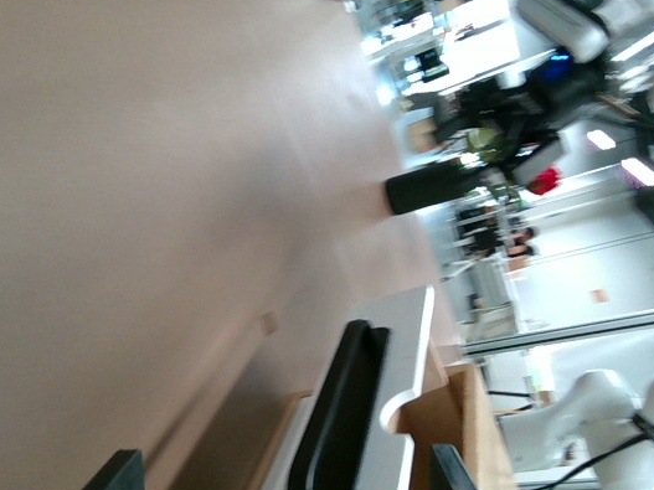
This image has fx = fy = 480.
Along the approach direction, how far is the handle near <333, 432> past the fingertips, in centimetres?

roughly 10.0 centimetres

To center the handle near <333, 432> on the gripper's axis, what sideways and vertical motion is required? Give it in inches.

right: 0.7 inches / down: 1.4 inches

